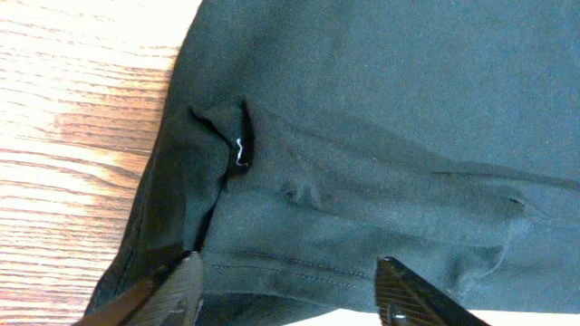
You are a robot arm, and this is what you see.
**How far does the arm still need to advance before the fingertips are even with the black garment @ x=397, y=103?
A) 0.062 m B) 0.096 m**
B) 0.096 m

**Tell me how to nudge the arm so it's aiming right at the black garment @ x=397, y=103.
A) right 0.062 m / up 0.029 m B) right 0.062 m / down 0.029 m C) left 0.062 m / down 0.029 m D) left 0.062 m / up 0.029 m**
A) right 0.062 m / up 0.029 m

